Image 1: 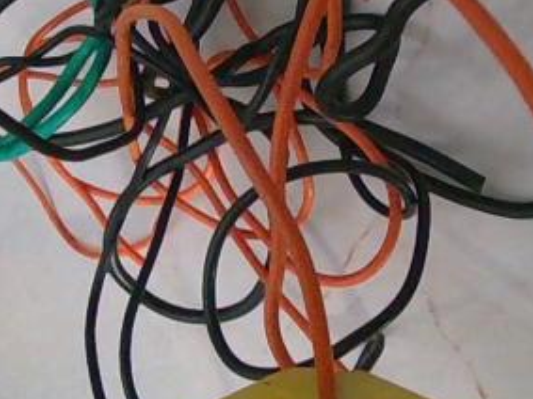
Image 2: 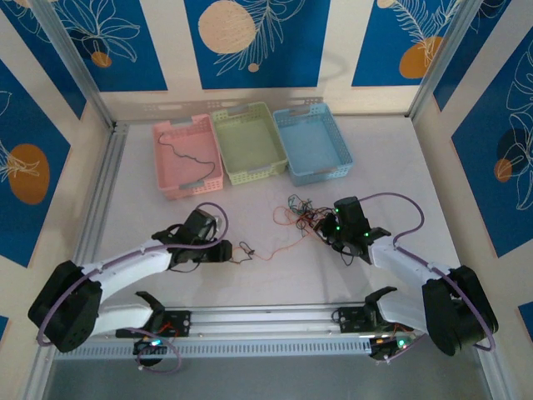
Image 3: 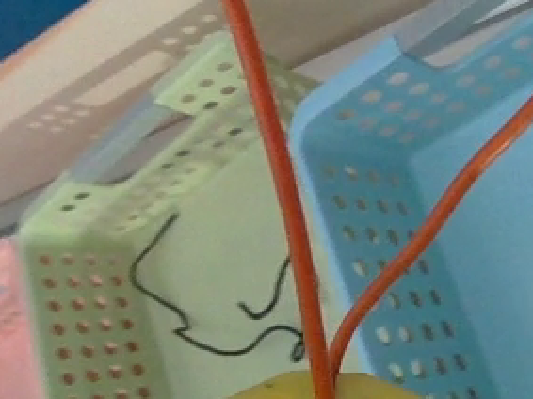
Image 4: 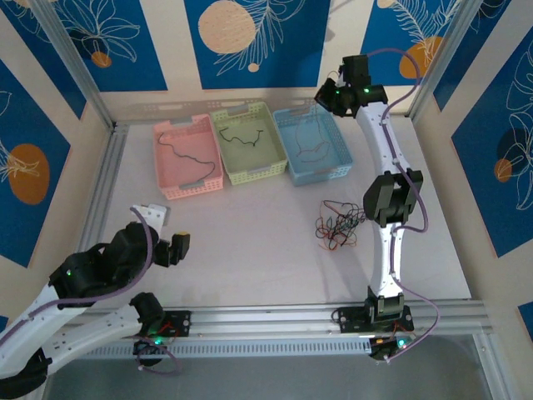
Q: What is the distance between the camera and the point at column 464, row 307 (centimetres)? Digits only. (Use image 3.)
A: 34.2
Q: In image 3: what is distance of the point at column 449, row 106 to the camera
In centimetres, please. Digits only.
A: 32.8
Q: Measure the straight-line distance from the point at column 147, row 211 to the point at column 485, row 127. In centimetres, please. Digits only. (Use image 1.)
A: 9.1
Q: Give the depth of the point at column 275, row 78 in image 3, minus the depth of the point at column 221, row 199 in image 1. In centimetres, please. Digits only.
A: 20.9
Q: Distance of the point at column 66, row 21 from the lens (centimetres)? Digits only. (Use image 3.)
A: 37.7
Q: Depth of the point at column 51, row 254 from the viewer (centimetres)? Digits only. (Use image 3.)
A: 47.2
